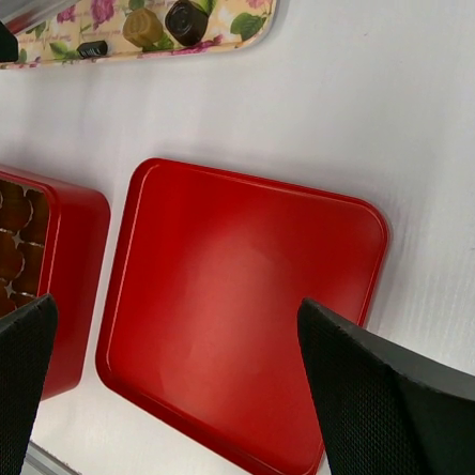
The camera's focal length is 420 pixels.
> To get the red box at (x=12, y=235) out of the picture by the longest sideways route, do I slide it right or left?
right
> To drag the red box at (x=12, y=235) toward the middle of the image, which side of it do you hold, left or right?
right
